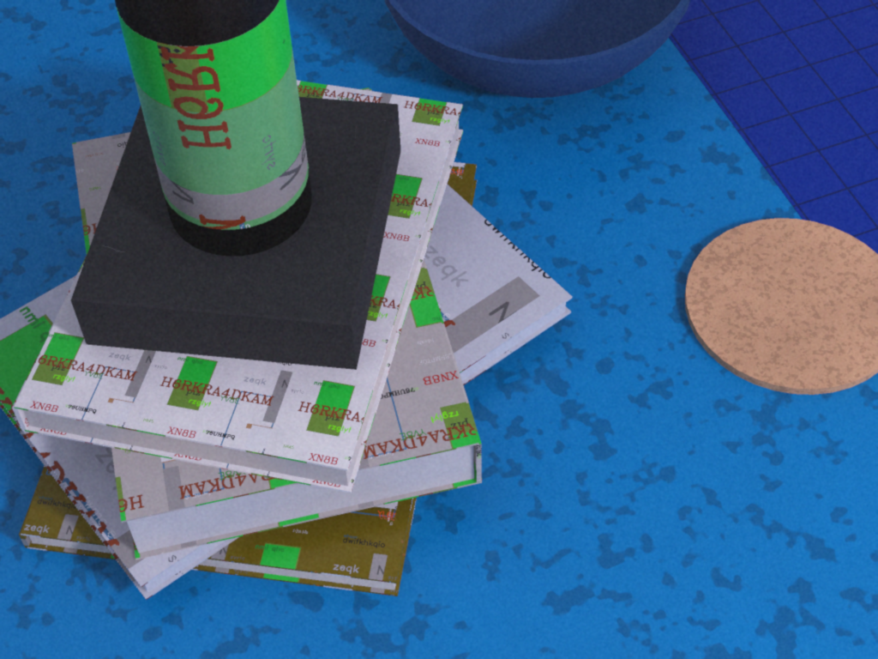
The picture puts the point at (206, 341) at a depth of 55 cm.
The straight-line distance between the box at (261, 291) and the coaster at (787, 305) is 24 cm.
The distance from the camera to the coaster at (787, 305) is 64 cm.
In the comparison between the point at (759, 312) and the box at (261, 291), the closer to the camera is the box at (261, 291).
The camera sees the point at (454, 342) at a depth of 61 cm.
